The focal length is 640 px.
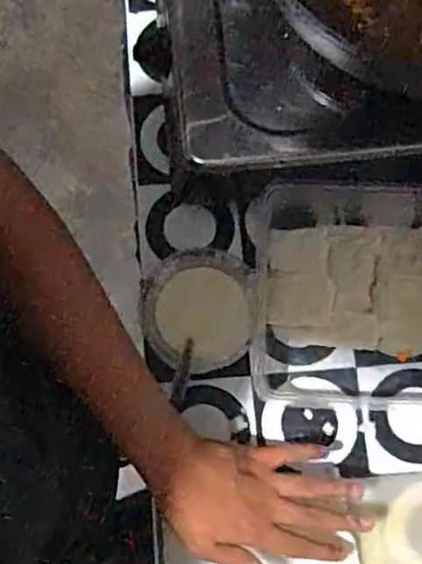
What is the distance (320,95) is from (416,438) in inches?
12.52

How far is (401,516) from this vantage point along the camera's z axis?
22.43 inches

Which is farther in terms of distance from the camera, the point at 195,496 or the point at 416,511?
the point at 416,511

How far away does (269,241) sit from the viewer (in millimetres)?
641

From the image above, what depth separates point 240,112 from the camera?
0.619 metres

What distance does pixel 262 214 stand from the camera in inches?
25.21

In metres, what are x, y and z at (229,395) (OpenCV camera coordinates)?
(0.017, 0.108, 0.599)

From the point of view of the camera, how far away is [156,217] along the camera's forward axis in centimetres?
67.2

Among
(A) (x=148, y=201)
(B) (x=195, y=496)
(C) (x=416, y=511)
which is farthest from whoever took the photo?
(A) (x=148, y=201)

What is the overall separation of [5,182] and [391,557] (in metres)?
0.449

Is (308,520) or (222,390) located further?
(222,390)

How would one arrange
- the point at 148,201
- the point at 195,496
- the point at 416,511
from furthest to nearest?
1. the point at 148,201
2. the point at 416,511
3. the point at 195,496

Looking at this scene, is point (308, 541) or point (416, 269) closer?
point (308, 541)

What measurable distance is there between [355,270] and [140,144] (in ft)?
0.843

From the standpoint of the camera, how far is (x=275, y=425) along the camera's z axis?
1.940ft

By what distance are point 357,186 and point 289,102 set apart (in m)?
0.100

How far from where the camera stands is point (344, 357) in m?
0.603

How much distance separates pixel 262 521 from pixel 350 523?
0.077 metres

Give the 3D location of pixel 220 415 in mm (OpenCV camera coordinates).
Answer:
(8, 124, 590)

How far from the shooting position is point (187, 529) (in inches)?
19.72

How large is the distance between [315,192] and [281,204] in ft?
0.117

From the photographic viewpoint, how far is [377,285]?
603mm

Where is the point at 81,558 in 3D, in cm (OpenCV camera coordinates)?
(-10.6, 22.6, 51.2)
